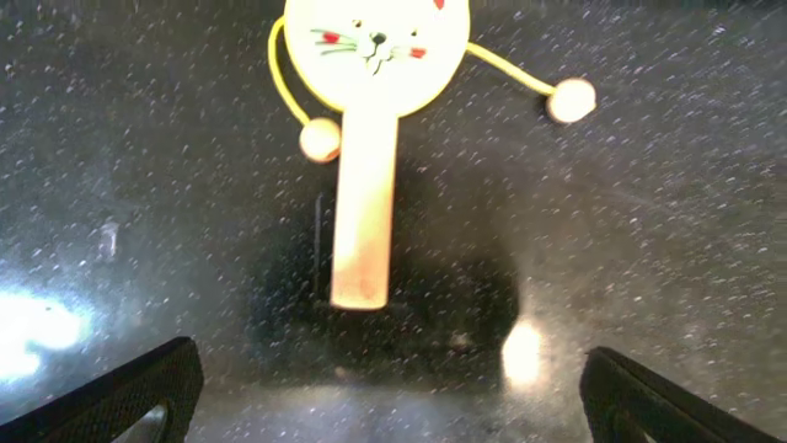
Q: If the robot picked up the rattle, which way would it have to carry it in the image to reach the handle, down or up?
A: Down
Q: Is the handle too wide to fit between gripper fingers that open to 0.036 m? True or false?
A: False
